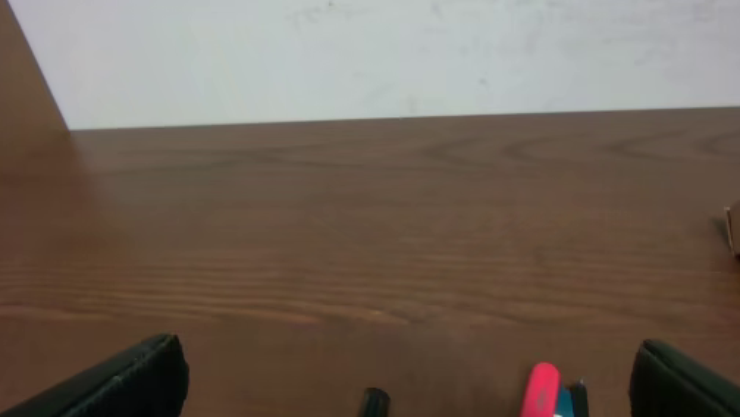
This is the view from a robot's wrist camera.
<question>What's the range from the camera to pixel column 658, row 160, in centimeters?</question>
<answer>roughly 45.7 cm</answer>
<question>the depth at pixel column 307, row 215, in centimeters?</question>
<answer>roughly 44.4 cm</answer>
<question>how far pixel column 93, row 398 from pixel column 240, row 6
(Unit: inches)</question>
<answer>roughly 21.3 in</answer>
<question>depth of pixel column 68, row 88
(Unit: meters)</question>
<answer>roughly 0.636 m</answer>
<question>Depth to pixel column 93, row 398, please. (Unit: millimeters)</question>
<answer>roughly 74 mm</answer>
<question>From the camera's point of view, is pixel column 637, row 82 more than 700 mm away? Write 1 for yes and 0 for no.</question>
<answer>0</answer>
